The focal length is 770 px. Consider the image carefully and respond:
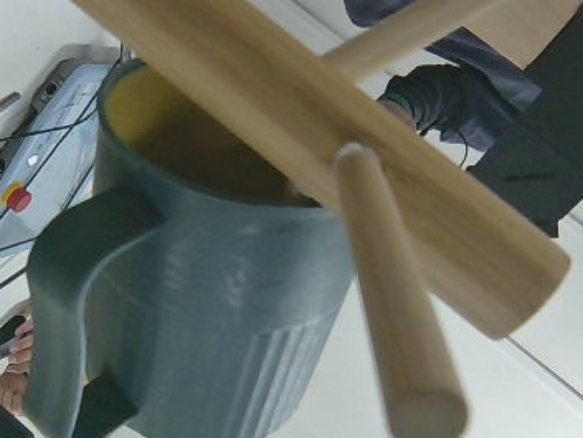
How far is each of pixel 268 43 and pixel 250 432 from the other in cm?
12.2

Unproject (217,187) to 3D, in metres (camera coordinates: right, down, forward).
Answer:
(-0.019, -0.008, 0.200)

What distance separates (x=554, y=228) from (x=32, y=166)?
0.63m

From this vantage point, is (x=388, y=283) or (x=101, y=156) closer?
(x=388, y=283)

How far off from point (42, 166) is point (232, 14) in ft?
2.52

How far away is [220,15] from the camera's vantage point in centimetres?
16.1

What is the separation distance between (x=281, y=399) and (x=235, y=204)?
83 mm

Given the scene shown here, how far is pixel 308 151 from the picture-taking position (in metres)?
0.16

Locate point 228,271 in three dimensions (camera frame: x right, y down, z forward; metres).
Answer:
(-0.015, 0.012, 0.180)

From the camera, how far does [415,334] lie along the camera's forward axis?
9.6cm

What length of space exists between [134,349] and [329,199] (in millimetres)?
75

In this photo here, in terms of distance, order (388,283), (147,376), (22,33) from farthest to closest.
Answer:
(22,33) → (147,376) → (388,283)

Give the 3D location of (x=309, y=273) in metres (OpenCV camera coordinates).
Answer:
(0.004, 0.013, 0.189)

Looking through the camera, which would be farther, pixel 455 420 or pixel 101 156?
pixel 101 156

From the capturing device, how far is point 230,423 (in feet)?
0.73

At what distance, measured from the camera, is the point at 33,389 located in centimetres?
18.2

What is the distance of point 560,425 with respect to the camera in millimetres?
2593

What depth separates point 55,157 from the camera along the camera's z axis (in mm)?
917

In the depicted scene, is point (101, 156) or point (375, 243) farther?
point (101, 156)

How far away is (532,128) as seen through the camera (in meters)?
0.95

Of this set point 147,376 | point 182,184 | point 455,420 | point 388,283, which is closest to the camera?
point 455,420

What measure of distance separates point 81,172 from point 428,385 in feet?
3.30

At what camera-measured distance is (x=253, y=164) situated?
0.649ft
